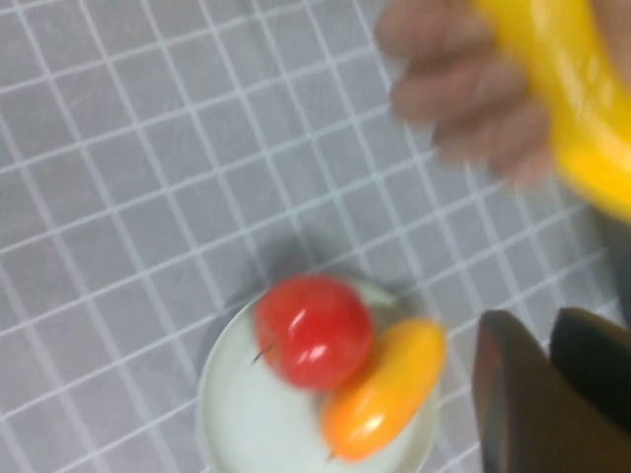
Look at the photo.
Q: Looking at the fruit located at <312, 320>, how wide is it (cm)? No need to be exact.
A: roughly 7 centimetres
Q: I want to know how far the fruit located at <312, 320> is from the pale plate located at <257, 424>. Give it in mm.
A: Around 103 millimetres.
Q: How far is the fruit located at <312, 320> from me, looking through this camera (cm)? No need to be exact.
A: 39 centimetres.
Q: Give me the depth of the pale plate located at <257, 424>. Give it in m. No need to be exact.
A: About 0.44 metres.
